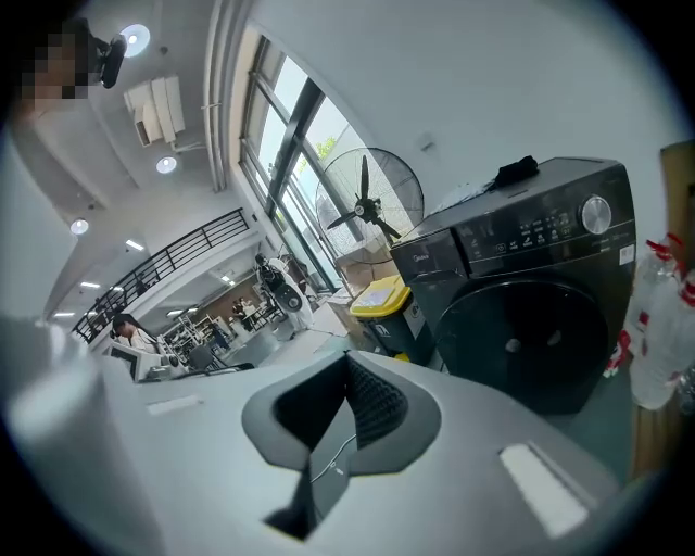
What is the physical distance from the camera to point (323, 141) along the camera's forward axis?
5.677 feet

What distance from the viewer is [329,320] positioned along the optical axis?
8.188 feet

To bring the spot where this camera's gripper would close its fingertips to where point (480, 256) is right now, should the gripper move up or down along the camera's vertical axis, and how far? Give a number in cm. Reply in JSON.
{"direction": "up", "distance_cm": 8.8}

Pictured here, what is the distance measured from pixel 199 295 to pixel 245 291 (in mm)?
1731

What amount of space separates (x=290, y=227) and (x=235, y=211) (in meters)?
2.764

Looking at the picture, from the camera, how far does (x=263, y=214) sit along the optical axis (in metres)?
3.976

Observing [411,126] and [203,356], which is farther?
[203,356]

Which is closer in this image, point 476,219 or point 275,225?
point 476,219

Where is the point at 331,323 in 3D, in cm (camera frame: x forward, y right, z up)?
(237.1, -22.7, -74.8)

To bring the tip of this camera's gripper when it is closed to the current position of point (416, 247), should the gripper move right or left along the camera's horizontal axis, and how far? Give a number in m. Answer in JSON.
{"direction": "right", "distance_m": 0.193}

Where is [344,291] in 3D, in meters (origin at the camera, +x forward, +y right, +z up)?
(1.743, -0.024, -0.201)

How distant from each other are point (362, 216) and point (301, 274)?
10.248ft

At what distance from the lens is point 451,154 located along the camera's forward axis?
0.762 meters

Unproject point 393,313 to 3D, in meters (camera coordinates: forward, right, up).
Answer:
(0.841, 0.248, -0.216)

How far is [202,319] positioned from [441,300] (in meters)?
7.017

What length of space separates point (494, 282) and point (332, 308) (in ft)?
5.218

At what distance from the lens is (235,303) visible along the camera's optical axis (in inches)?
206.87

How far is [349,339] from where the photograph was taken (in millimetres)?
1761

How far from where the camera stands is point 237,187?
403.9 cm

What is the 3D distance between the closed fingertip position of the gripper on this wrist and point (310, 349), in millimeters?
2180

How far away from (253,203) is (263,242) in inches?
47.64

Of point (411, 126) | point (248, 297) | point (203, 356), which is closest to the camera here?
point (411, 126)

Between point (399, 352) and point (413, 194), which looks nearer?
point (413, 194)

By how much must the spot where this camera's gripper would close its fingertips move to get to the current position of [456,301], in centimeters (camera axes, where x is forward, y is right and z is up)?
(29.5, 31.1, -2.6)

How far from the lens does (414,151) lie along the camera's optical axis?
904mm

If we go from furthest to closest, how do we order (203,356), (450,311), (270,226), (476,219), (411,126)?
(270,226)
(203,356)
(411,126)
(450,311)
(476,219)

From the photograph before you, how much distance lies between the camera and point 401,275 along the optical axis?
50.5cm
